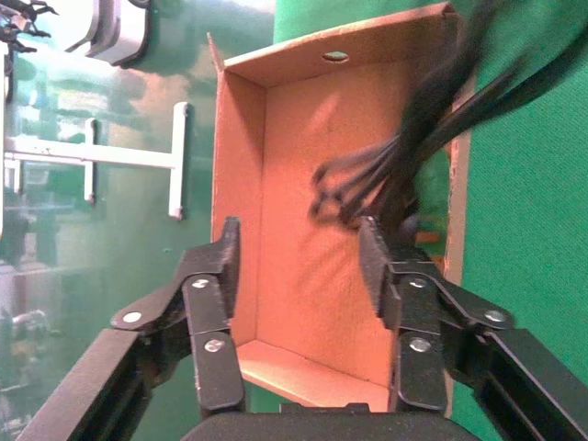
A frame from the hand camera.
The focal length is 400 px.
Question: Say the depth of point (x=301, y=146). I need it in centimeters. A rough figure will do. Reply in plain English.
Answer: Point (x=301, y=146) is at a depth of 32cm.

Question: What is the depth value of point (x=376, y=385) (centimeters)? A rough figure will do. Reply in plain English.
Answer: As far as I can tell, point (x=376, y=385) is 29cm from the camera.

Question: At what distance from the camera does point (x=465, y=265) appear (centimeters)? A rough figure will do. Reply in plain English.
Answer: Point (x=465, y=265) sits 26cm from the camera.

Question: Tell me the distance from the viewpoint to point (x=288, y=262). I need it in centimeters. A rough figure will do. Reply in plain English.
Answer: The distance from the camera to point (x=288, y=262) comes out to 34cm.

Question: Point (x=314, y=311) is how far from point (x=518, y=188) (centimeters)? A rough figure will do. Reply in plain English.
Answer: Taking depth into account, point (x=518, y=188) and point (x=314, y=311) are 17cm apart.

